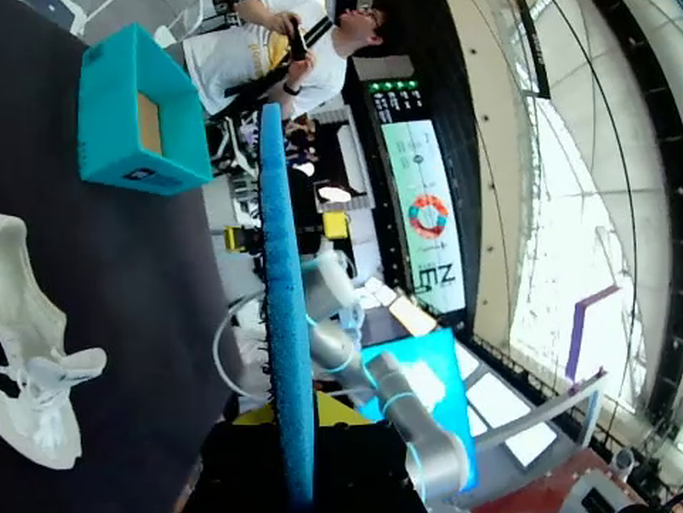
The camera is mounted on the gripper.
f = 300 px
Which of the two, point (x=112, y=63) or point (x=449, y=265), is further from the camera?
The more distant is point (x=449, y=265).
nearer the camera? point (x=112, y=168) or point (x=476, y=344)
Pretty sure it's point (x=112, y=168).
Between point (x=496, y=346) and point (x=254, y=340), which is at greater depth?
Point (x=496, y=346), I'd say.
